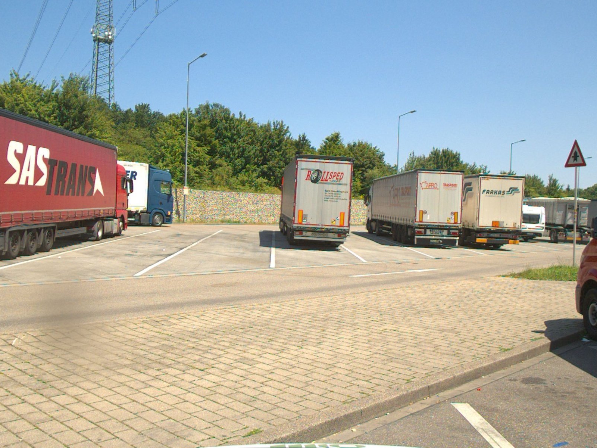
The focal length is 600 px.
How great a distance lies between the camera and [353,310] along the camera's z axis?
9.18 m

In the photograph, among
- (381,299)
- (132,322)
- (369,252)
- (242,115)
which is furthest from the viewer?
(242,115)

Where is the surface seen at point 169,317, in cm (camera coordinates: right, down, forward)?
(-173, 119, 802)

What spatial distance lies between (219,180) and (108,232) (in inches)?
1036

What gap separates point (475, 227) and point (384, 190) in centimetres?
883

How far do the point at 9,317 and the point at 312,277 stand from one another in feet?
27.2

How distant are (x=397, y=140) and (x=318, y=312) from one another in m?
62.1

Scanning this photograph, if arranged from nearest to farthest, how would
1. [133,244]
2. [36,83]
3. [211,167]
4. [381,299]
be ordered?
[381,299] < [133,244] < [36,83] < [211,167]

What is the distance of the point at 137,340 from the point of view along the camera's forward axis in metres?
6.66

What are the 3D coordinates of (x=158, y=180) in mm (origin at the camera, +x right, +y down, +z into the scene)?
(-9539, -2789, 40810)

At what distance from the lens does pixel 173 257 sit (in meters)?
20.5

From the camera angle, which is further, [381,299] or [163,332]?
[381,299]

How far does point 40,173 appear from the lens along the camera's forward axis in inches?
744

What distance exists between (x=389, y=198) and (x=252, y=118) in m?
24.0

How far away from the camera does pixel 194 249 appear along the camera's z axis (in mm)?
23755

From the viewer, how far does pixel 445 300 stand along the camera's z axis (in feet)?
35.2

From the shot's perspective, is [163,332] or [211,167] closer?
[163,332]

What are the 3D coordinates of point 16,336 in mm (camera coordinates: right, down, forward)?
(-3086, 1179, 6539)

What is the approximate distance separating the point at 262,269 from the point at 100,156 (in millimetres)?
10787

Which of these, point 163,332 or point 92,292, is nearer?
point 163,332

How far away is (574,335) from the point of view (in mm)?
8061

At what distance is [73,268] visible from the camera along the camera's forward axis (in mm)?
16164

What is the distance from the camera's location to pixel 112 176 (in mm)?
27083
